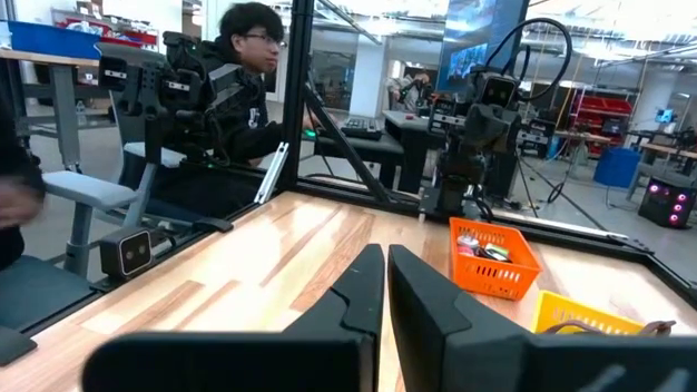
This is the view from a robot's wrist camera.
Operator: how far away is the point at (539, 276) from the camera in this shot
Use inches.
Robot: 22.3 in
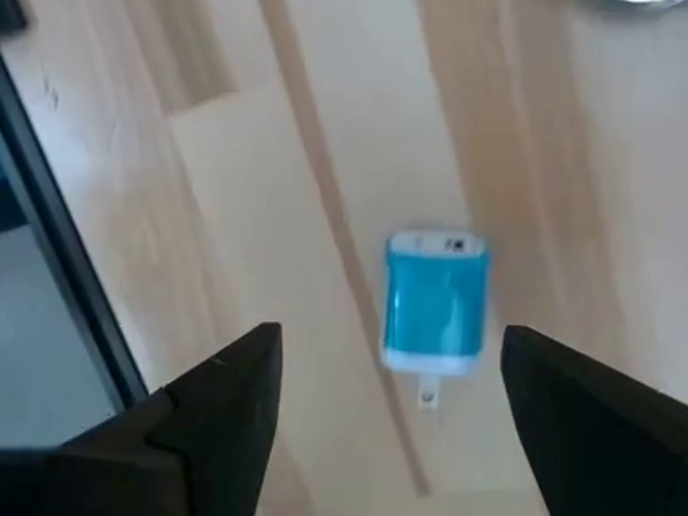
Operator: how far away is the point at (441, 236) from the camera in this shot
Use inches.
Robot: 6.1 in
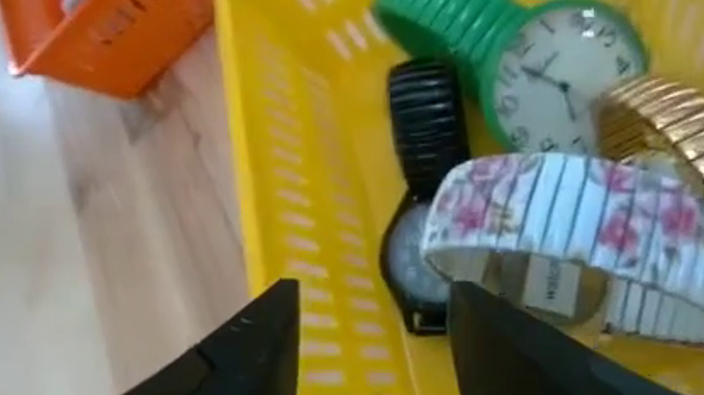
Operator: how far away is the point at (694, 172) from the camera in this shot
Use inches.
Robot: 3.9 in
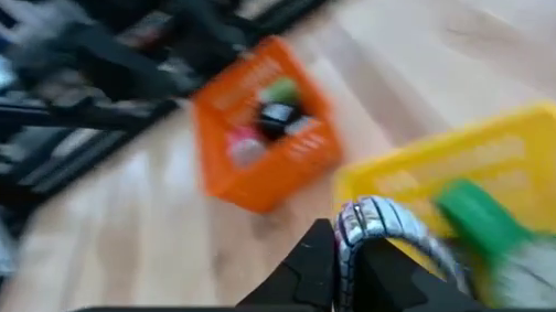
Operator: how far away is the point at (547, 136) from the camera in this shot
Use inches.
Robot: 6.3 in
